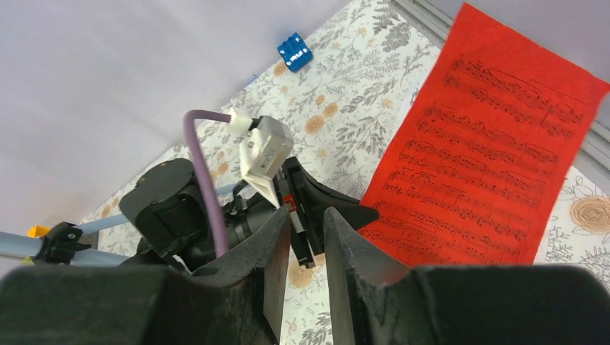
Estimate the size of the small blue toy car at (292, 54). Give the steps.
Actual size ≈ 5.5 cm
Edge pixels: (284, 61), (305, 44)
Size in pixels = sqrt((305 - 284)^2 + (61 - 44)^2) = 27 px
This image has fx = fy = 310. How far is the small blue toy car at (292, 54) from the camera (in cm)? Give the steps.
Depth = focal length * actual size / size in pixels = 310 * 5.5 / 27 = 63.1 cm
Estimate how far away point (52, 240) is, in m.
0.341
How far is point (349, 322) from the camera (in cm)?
6.4
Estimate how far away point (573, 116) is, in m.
0.337
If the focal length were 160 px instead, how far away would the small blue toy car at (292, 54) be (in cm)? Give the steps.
Depth = focal length * actual size / size in pixels = 160 * 5.5 / 27 = 32.6 cm
